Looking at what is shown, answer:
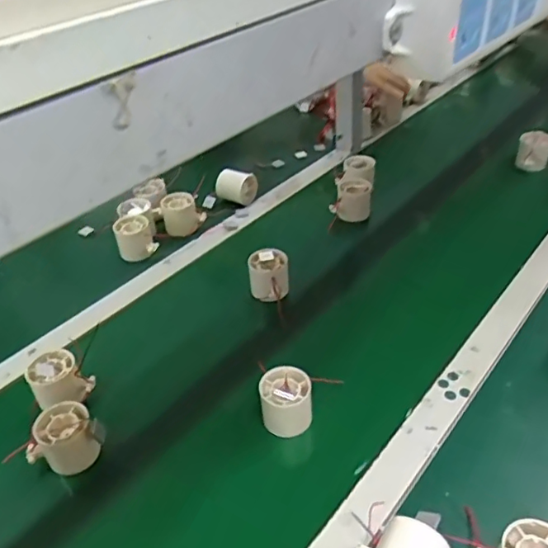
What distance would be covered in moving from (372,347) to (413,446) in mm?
773

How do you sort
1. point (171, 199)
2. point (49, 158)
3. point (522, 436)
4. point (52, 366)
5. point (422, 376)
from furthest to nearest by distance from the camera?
point (422, 376)
point (171, 199)
point (52, 366)
point (522, 436)
point (49, 158)

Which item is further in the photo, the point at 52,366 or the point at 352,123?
the point at 352,123

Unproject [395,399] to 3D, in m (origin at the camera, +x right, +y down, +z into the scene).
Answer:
(0.313, 0.323, 1.408)

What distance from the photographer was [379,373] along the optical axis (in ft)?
4.51

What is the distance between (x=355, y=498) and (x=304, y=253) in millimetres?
648

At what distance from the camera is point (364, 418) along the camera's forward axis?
142.1cm

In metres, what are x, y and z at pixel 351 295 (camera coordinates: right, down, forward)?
(0.173, 0.047, 1.231)

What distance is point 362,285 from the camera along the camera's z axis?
3.995ft

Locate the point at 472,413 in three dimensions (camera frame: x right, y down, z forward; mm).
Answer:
(213, 150, 588)

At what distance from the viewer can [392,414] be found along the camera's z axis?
142.0 cm

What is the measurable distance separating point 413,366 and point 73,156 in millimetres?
1300

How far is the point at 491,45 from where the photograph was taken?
32.3 cm

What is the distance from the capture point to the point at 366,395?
1395 mm

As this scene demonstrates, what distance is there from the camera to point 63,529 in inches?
22.45

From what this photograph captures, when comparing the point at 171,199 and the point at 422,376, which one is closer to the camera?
the point at 171,199

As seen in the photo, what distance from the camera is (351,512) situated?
1.654ft

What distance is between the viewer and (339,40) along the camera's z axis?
258mm

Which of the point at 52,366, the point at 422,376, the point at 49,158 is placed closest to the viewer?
the point at 49,158

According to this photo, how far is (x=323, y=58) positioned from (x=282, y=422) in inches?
16.42

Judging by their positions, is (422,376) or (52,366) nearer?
(52,366)

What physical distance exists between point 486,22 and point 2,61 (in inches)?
10.58

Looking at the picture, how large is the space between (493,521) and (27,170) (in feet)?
1.71
